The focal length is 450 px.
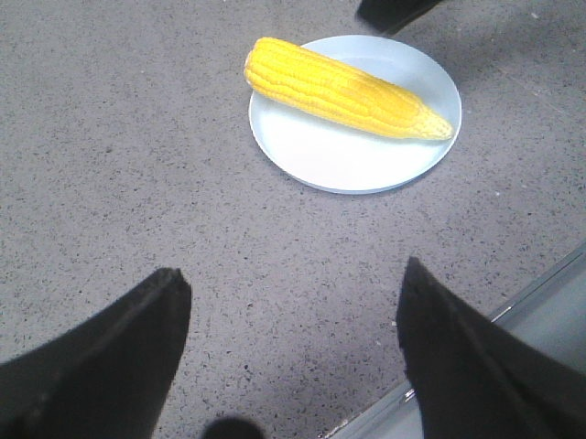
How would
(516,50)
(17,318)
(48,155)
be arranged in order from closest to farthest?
(17,318) < (48,155) < (516,50)

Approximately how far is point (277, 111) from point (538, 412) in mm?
368

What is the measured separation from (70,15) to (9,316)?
0.365m

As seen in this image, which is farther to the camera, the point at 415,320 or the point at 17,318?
the point at 17,318

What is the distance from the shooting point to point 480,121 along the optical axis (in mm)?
398

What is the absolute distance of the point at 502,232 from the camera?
339mm

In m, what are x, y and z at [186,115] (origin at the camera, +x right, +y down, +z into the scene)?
(-0.102, -0.079, 0.427)

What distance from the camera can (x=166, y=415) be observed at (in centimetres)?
28.5

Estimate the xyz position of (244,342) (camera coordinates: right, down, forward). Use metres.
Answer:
(-0.033, 0.098, 0.306)

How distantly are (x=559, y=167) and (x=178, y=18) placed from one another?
0.415 m

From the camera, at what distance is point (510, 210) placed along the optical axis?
13.70 inches

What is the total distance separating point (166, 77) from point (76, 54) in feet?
0.373

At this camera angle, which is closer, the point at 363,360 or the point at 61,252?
the point at 363,360

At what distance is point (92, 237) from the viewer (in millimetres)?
360

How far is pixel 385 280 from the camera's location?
12.74 inches

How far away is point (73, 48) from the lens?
1.618 ft

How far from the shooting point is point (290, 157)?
0.380 m

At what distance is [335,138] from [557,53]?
240 mm

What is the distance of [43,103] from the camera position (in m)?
0.448

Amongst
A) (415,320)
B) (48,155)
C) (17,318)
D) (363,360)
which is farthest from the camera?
(48,155)

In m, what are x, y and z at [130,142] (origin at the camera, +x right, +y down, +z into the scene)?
(-0.149, -0.052, 0.412)

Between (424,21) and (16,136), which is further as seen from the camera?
(424,21)

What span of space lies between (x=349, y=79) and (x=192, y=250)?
0.184 meters
